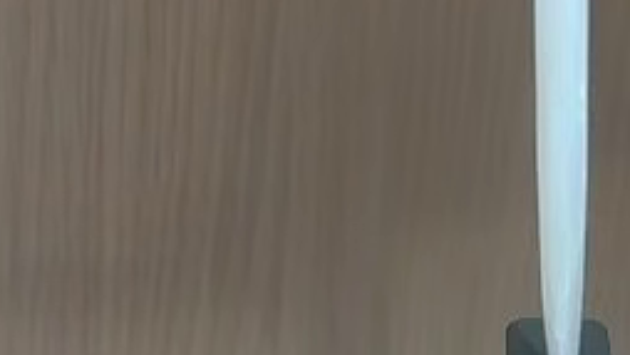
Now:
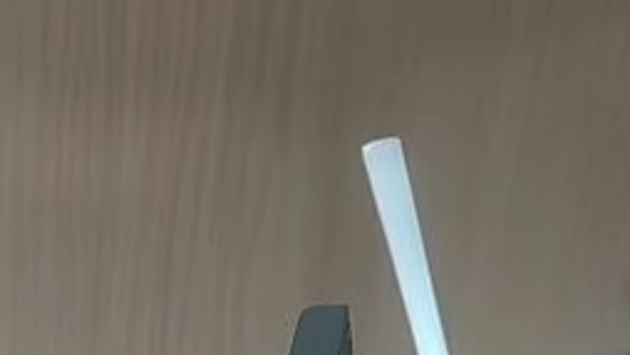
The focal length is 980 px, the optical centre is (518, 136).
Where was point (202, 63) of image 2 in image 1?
[185, 265]
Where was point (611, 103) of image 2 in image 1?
[613, 252]
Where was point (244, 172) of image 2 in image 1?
out of view
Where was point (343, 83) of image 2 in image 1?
[335, 267]
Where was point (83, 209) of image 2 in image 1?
out of view
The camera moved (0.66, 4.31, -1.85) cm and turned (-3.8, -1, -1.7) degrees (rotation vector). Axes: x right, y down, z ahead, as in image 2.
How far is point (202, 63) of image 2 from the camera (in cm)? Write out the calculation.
In image 1: (185, 265)
Lens distortion: small
With the camera's turn undone = (185, 265) rotated by (3.8, 1, 1.7) degrees = (203, 189)
Parallax in y = 189 - 63 = 126 px
Pixels from centre = 189 - 136 = 53 px
Depth = (focal length × move down - pixels from centre × move ahead) / parallax = (980 × 4.31 - 53 × (-1.85)) / 126 = (4223.8 - (-98.05)) / 126 = 4321.85 / 126 = 34.3 cm
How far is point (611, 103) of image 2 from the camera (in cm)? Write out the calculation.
In image 1: (613, 252)
Lens distortion: small
With the camera's turn undone = (613, 252) rotated by (3.8, 1, 1.7) degrees = (627, 190)
Parallax in y = 190 - 103 = 87 px
Pixels from centre = 190 - 136 = 54 px
Depth = (focal length × move down - pixels from centre × move ahead) / parallax = (980 × 4.31 - 54 × (-1.85)) / 87 = (4223.8 - (-99.9)) / 87 = 4323.7 / 87 = 49.7 cm
